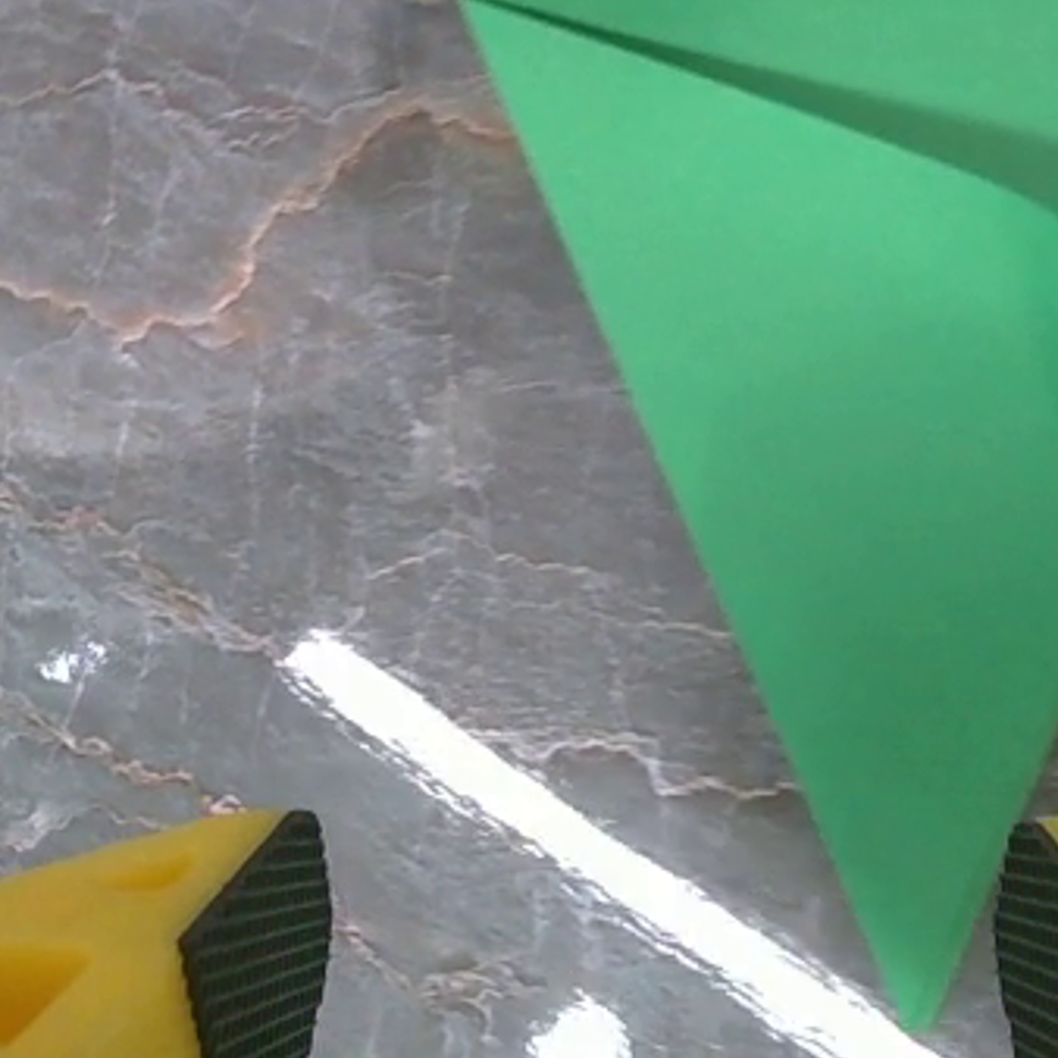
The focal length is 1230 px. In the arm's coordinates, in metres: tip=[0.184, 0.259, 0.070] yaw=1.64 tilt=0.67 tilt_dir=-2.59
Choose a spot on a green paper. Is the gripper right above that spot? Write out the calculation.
Green paper: pixel (909, 198)
Spot straight below the gripper: (828, 761)
Error right in the picture ≈ 0.012 m
Error up in the picture ≈ 0.067 m
Picture right, in the arm's axes = (cos(yaw), sin(yaw)) = (cos(1.64), sin(1.64)) = (-0.069, 0.998)
Picture up, in the arm's axes = (-sin(yaw), cos(yaw)) = (-0.998, -0.069)
Move = error right × picture right + error up × picture up = 0.012 × (-0.069, 0.998) + 0.067 × (-0.998, -0.069) = (-0.068, 0.007) m
Goal = tip + move = (0.184, 0.259) + (-0.068, 0.007) = (0.116, 0.266) m
Length of the move = √((-0.068)² + 0.007²) = 0.068 m
Lined up (within 0.02 m)? 0.068 ≥ 0.02, so no
